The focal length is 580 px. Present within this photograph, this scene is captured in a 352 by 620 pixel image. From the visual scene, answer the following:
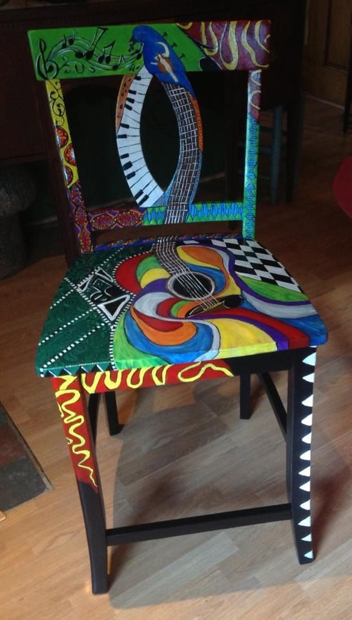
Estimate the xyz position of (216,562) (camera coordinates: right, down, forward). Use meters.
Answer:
(0.07, 0.46, 1.06)

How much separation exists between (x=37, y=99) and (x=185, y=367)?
108 cm

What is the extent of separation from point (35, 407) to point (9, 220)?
28.6 inches

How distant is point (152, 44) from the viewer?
3.00 feet

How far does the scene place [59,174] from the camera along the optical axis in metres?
1.70

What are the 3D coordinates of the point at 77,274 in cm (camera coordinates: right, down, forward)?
(-16, -6, 98)

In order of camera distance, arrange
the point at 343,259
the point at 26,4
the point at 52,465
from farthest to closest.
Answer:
the point at 343,259 → the point at 26,4 → the point at 52,465

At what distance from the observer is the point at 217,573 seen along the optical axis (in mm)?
1046

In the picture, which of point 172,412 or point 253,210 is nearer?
point 253,210

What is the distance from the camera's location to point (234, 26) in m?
0.91

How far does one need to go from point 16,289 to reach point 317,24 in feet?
8.47

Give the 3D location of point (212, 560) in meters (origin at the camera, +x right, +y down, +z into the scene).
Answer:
(0.07, 0.46, 1.07)

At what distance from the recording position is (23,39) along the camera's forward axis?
1.48 meters

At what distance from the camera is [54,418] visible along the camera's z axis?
4.53 ft

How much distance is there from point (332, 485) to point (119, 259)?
635 millimetres

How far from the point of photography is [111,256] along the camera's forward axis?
1017mm

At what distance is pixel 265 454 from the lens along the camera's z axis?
126 cm

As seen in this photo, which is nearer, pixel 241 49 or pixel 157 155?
pixel 241 49

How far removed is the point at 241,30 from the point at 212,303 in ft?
1.42

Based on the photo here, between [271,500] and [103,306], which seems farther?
[271,500]

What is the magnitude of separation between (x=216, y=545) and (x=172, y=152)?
1.57 metres

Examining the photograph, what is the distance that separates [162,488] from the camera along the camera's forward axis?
1.20 m

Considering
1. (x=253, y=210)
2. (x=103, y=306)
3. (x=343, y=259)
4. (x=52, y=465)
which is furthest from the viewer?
(x=343, y=259)
